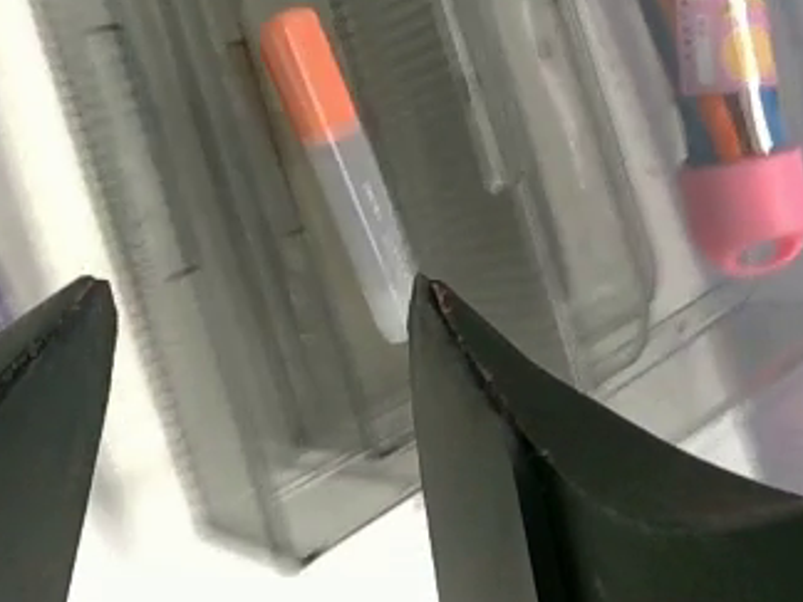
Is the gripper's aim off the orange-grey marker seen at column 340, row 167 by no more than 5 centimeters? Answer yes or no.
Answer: no
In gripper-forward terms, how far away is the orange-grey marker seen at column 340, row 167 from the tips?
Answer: approx. 5.1 inches
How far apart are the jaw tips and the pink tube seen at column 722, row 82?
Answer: approx. 9.6 inches
